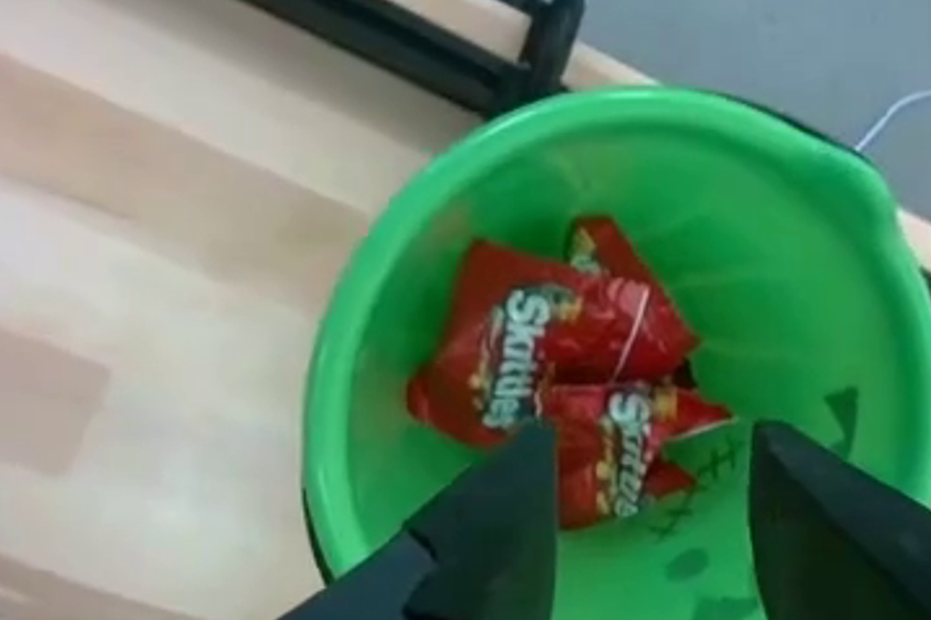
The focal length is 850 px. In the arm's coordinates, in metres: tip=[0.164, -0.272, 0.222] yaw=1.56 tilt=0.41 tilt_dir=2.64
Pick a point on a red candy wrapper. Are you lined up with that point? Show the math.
Red candy wrapper: at (540, 317)
Going straight down, the gripper lands at: (515, 375)
Offset right in the picture ≈ 0.008 m
Offset up in the picture ≈ 0.020 m
Picture right, in the arm's axes = (cos(yaw), sin(yaw)) = (cos(1.56), sin(1.56)) = (0.011, 1.000)
Picture up, in the arm's axes = (-sin(yaw), cos(yaw)) = (-1.000, 0.011)
Move = offset right · picture right + offset up · picture up = 0.008 · (0.011, 1.000) + 0.020 · (-1.000, 0.011) = (-0.020, 0.008) m
New position = tip + move = (0.164, -0.272) + (-0.020, 0.008) = (0.144, -0.264) m
Length of the move = √((-0.020)² + 0.008²) = 0.022 m
Lined up (within 0.02 m)? 0.022 ≥ 0.02, so no
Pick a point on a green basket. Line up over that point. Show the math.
Green basket: at (755, 211)
Going straight down, the gripper lands at: (515, 375)
Offset right in the picture ≈ 0.064 m
Offset up in the picture ≈ 0.052 m
Picture right, in the arm's axes = (cos(yaw), sin(yaw)) = (cos(1.56), sin(1.56)) = (0.011, 1.000)
Picture up, in the arm's axes = (-sin(yaw), cos(yaw)) = (-1.000, 0.011)
Move = offset right · picture right + offset up · picture up = 0.064 · (0.011, 1.000) + 0.052 · (-1.000, 0.011) = (-0.051, 0.065) m
New position = tip + move = (0.164, -0.272) + (-0.051, 0.065) = (0.113, -0.207) m
Length of the move = √((-0.051)² + 0.065²) = 0.083 m
Lined up already (within 0.02 m)? 0.083 ≥ 0.02, so no
